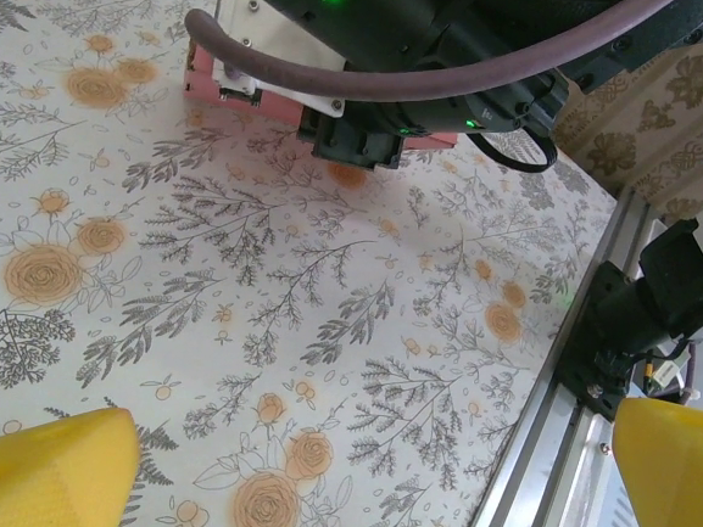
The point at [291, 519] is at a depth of 280 millimeters.
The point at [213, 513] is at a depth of 266 millimeters.
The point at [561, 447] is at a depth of 389 millimeters.
